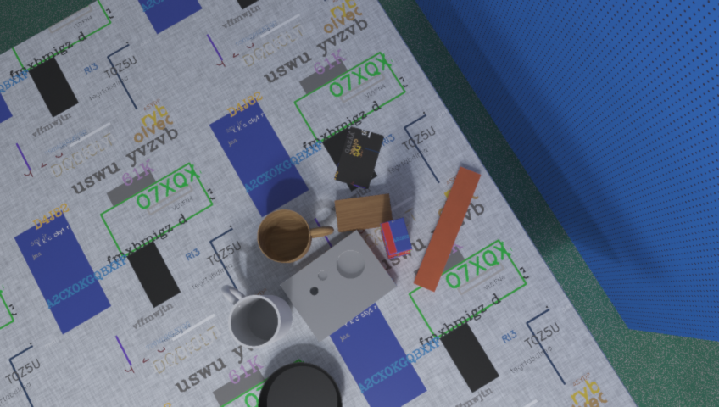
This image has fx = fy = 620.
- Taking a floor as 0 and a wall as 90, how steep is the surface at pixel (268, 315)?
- roughly 0 deg
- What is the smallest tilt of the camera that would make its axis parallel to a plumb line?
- roughly 9 deg
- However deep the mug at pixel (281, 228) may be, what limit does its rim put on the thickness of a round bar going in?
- roughly 7 centimetres
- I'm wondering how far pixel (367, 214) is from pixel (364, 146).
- roughly 11 centimetres
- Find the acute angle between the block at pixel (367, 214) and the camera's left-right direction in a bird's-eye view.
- roughly 7 deg
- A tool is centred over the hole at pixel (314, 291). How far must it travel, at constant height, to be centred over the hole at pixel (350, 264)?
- roughly 6 centimetres
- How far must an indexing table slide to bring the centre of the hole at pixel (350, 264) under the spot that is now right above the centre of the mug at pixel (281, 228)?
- roughly 10 centimetres
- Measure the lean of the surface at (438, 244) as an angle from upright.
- roughly 90 deg
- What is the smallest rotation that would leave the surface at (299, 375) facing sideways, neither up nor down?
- roughly 90 deg
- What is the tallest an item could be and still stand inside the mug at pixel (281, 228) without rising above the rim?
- roughly 6 centimetres
